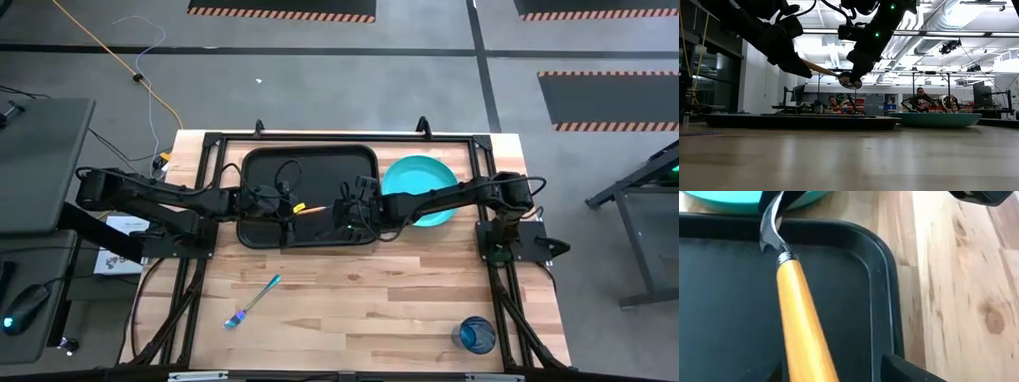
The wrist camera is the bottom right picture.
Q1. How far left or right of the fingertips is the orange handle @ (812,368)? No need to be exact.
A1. Left 0.01 m.

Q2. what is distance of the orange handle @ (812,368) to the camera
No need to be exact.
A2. Approximately 0.08 m.

